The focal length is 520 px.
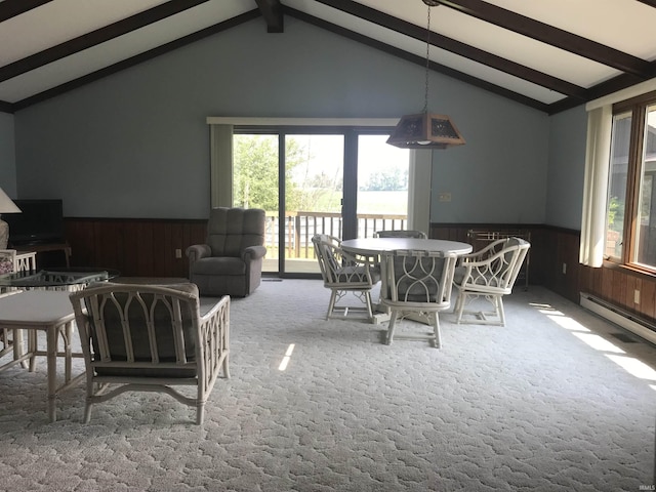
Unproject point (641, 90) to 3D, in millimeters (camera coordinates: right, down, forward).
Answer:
(2500, -1240, 4184)

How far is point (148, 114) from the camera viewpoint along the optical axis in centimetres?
664

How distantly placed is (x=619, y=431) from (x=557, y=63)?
3.56 meters

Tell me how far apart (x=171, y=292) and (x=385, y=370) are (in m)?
1.64

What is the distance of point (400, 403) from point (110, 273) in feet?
8.06

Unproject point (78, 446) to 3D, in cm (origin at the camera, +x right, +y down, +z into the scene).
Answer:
(-113, 91, 238)

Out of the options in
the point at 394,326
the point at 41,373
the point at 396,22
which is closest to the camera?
the point at 41,373

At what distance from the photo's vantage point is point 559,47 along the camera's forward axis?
4.26 m

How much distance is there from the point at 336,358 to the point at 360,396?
671mm

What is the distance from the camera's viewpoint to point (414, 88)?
6434mm

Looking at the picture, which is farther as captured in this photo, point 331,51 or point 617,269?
point 331,51

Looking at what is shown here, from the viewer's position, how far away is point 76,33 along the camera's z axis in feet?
17.4

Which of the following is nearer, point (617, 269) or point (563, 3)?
point (563, 3)

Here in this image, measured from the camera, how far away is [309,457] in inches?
91.3

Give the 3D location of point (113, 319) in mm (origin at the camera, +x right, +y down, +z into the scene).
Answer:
(-997, 340, 2434)

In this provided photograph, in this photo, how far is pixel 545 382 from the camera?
3.24 metres

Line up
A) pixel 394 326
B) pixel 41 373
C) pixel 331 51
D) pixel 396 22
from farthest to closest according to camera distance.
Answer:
pixel 331 51
pixel 396 22
pixel 394 326
pixel 41 373

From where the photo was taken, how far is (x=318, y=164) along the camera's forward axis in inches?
263

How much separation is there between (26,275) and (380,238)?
301 centimetres

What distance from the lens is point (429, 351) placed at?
3.84 m

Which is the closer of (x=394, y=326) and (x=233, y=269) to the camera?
(x=394, y=326)

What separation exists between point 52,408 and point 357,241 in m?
2.77

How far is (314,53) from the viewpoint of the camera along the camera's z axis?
6.47 meters
